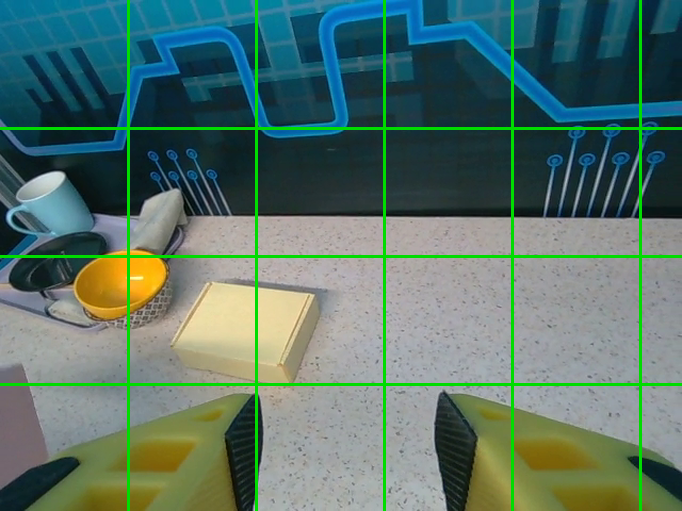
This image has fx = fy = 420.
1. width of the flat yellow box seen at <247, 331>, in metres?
0.156 metres
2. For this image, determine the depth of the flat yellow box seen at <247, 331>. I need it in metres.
0.486 metres
